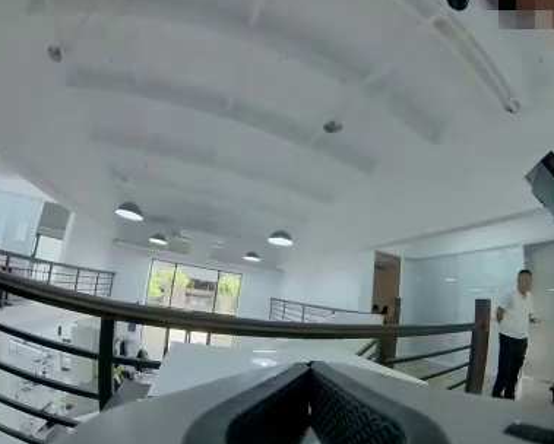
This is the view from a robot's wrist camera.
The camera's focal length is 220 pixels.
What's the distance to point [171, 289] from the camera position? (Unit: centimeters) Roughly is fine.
About 621 cm

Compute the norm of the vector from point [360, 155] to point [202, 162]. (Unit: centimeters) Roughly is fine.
About 322 cm

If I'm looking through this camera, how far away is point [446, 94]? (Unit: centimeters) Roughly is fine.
About 224 cm

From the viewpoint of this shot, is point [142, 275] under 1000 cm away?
Yep

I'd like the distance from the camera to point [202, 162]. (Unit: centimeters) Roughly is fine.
About 468 cm

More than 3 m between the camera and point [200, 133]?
Yep

